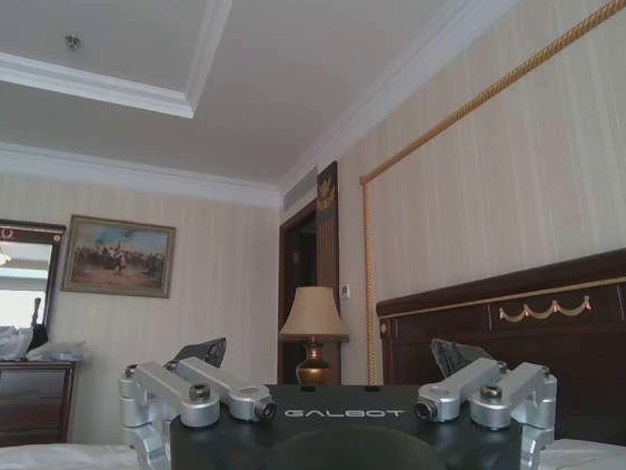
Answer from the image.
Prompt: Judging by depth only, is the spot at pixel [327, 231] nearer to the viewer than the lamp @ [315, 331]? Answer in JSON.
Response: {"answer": false}

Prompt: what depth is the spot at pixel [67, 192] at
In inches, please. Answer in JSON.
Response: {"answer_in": 137.2}

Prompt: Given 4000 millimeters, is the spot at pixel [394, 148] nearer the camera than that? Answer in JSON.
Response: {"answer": true}

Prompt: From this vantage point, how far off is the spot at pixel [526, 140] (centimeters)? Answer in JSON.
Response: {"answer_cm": 164.4}

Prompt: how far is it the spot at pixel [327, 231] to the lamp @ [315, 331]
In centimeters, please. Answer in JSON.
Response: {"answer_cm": 87.9}

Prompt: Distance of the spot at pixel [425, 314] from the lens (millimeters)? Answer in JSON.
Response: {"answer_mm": 1984}

